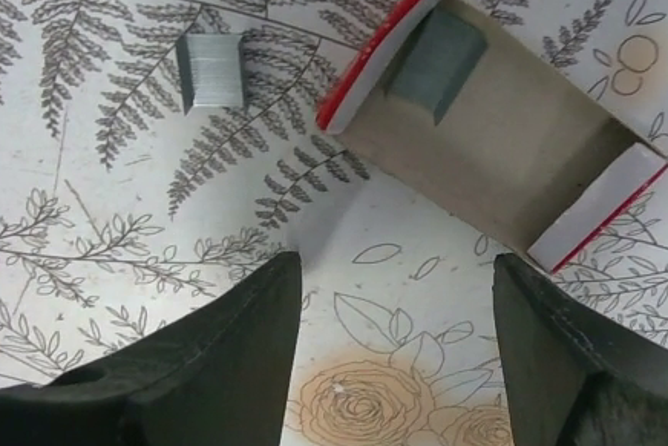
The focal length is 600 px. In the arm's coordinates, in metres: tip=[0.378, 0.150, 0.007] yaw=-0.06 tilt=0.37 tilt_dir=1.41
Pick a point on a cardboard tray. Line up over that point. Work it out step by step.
Cardboard tray: pixel (527, 161)
Spot straight below the gripper: (395, 258)
Gap right in the image ~ 0.030 m
Gap up in the image ~ 0.027 m
Image right, in the arm's axes = (cos(yaw), sin(yaw)) = (cos(-0.06), sin(-0.06)) = (0.998, -0.060)
Image up, in the arm's axes = (-sin(yaw), cos(yaw)) = (0.060, 0.998)
Move = gap right * image right + gap up * image up = 0.030 * (0.998, -0.060) + 0.027 * (0.060, 0.998) = (0.032, 0.025) m
Target = tip + move = (0.378, 0.150) + (0.032, 0.025) = (0.410, 0.175) m
Length of the move = sqrt(0.032**2 + 0.025**2) = 0.041 m
Lined up before the move (within 0.02 m)? 0.041 >= 0.02, so no
